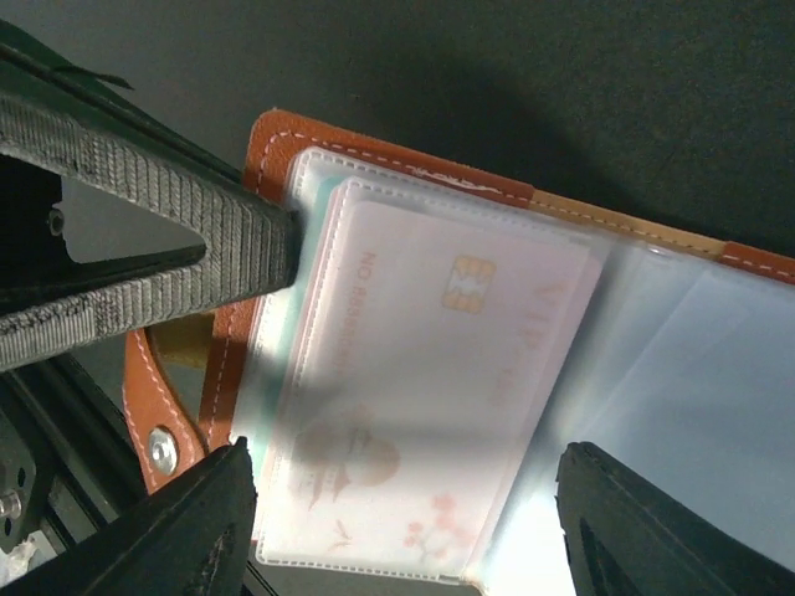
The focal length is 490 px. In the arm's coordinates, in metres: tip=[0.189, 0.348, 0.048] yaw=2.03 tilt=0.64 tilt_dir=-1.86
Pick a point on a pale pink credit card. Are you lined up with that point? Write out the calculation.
Pale pink credit card: pixel (422, 385)
Where the gripper would land, going straight down: (431, 450)
Offset right in the picture ≈ 0.000 m
Offset up in the picture ≈ 0.016 m
Picture right, in the arm's axes = (cos(yaw), sin(yaw)) = (cos(2.03), sin(2.03)) = (-0.443, 0.896)
Picture up, in the arm's axes = (-sin(yaw), cos(yaw)) = (-0.896, -0.443)
Move = offset right · picture right + offset up · picture up = 0.000 · (-0.443, 0.896) + 0.016 · (-0.896, -0.443) = (-0.014, -0.007) m
Goal = tip + move = (0.189, 0.348) + (-0.014, -0.007) = (0.175, 0.341) m
Distance to move = √((-0.014)² + (-0.007)²) = 0.016 m
Lined up (within 0.02 m)? 0.016 < 0.02, so yes
